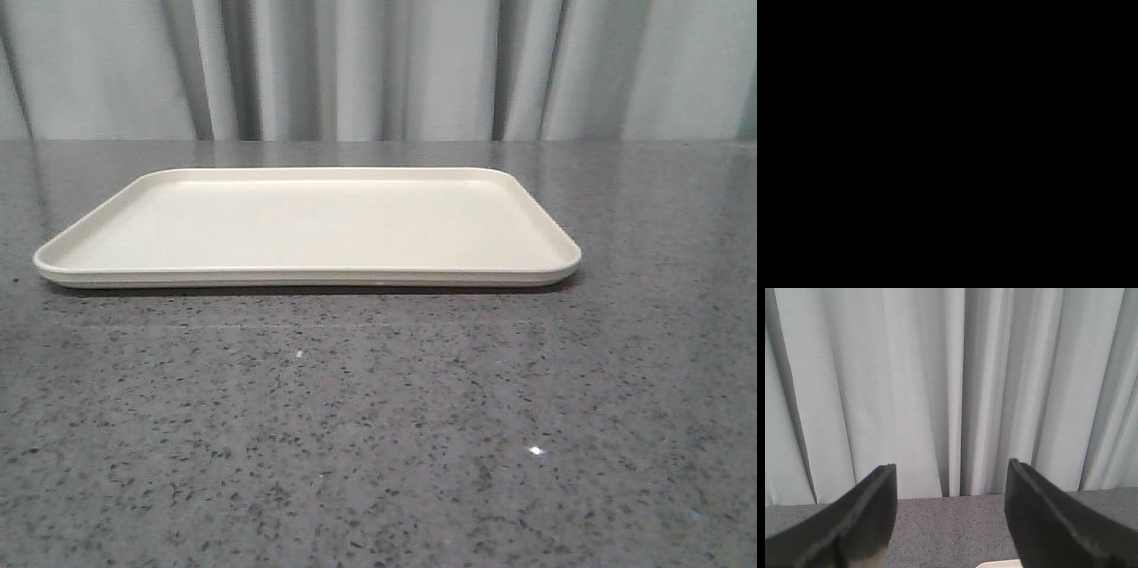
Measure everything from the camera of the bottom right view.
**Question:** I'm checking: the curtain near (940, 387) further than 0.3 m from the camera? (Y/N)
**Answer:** Y.

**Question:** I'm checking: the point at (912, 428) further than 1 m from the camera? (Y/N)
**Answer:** N.

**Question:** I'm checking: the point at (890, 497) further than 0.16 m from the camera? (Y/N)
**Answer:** N.

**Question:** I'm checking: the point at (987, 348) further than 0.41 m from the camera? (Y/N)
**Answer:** Y.

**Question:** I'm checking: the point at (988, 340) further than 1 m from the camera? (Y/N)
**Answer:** N.

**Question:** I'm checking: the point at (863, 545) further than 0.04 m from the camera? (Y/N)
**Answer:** Y.

